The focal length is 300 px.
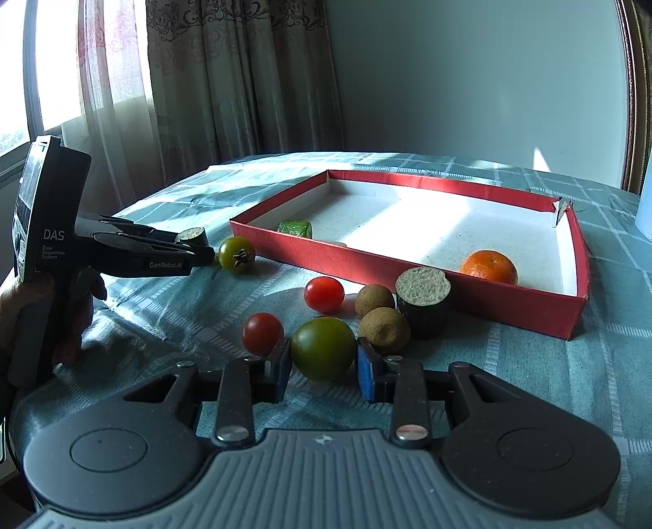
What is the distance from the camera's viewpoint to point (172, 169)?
901 millimetres

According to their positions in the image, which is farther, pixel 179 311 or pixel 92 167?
pixel 92 167

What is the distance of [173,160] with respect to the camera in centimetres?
90.5

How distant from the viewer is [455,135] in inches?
39.04

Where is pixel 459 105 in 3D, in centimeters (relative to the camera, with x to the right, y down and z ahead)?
(50.2, -60.8, 91.7)

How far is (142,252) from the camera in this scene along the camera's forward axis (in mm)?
177

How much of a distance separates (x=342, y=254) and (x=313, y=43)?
1341 mm

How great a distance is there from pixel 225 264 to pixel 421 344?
6.97 inches

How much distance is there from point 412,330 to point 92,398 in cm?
21.9

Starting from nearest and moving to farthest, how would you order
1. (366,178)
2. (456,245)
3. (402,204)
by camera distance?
1. (456,245)
2. (402,204)
3. (366,178)

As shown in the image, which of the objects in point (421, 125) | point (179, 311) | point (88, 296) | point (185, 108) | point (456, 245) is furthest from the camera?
point (421, 125)

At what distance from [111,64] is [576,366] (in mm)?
1227

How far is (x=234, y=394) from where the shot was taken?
0.072 meters

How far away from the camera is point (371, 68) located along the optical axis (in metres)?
1.077

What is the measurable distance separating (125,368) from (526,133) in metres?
1.167

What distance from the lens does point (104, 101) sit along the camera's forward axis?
672mm

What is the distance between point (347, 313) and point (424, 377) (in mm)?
128

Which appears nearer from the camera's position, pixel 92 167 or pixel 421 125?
pixel 92 167

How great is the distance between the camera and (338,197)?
0.405 meters

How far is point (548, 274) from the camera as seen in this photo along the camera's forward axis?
209 millimetres

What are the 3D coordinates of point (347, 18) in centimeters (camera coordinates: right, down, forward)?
(11.1, -111.3, 99.8)

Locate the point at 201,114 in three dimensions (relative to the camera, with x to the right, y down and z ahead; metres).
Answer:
(-0.419, -0.544, 0.902)

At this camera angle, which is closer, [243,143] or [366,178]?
[366,178]
